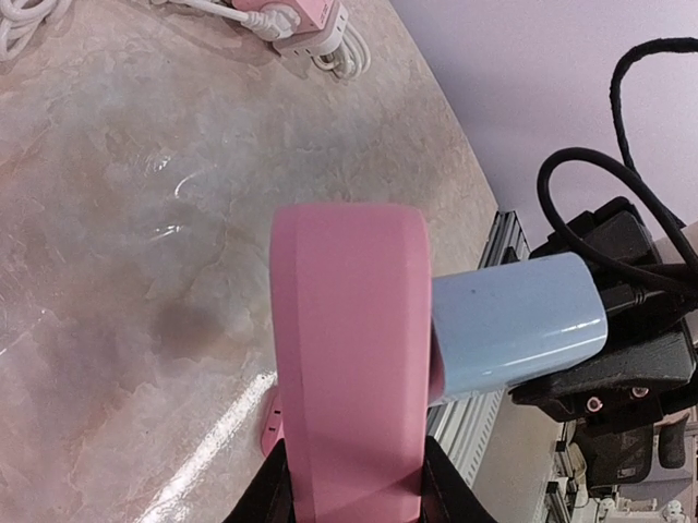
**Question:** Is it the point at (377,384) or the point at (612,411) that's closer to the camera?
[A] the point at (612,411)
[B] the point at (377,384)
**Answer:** [B]

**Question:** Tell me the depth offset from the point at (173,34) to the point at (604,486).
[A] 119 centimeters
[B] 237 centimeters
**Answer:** [A]

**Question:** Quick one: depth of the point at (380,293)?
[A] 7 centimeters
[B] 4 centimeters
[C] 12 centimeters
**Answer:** [A]

